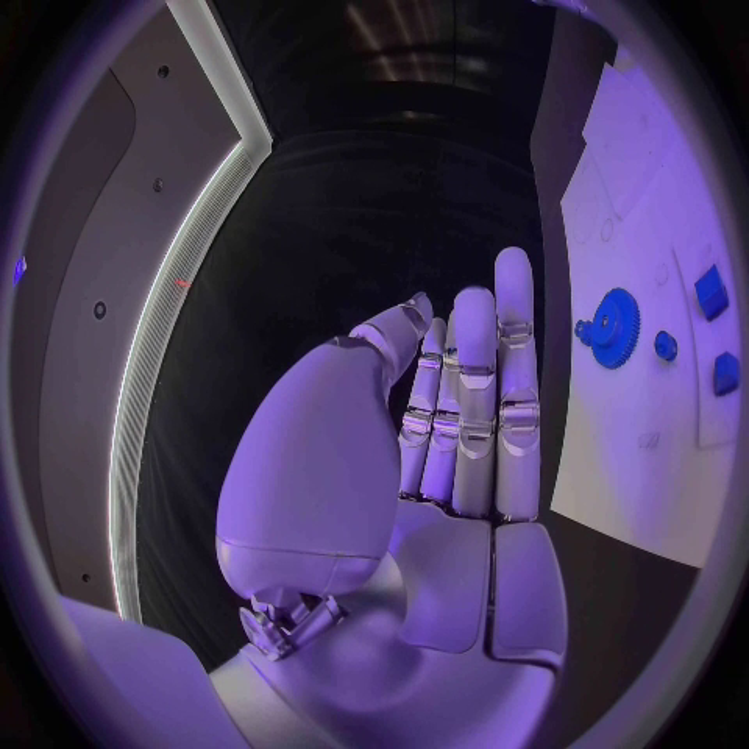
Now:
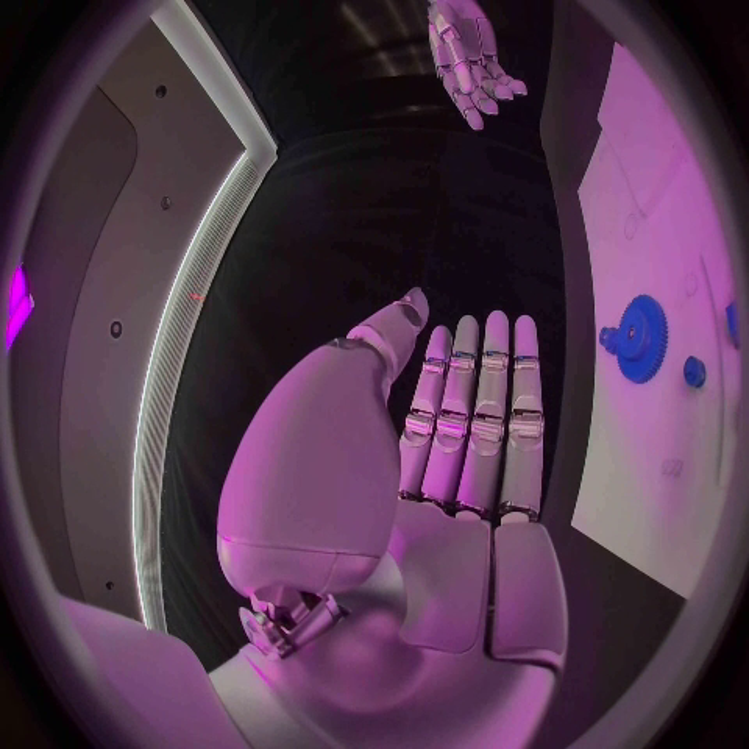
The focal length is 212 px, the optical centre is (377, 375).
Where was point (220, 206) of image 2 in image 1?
[212, 194]
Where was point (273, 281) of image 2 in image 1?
[262, 272]
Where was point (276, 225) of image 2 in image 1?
[267, 217]
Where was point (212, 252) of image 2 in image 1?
[201, 239]
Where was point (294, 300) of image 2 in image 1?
[281, 292]
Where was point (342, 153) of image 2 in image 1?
[337, 152]
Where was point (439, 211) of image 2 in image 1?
[428, 215]
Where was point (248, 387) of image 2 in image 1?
[232, 377]
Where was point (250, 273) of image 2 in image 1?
[238, 263]
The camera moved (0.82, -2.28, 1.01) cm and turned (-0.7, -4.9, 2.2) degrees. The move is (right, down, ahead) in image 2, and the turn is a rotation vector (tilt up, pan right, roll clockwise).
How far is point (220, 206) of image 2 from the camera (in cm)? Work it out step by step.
Match in image 1: (212, 194)
Lens distortion: too large to triangulate
Depth ≈ 106.2 cm
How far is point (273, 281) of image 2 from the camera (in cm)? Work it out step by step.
Match in image 1: (262, 272)
Lens distortion: too large to triangulate
Depth ≈ 90.3 cm
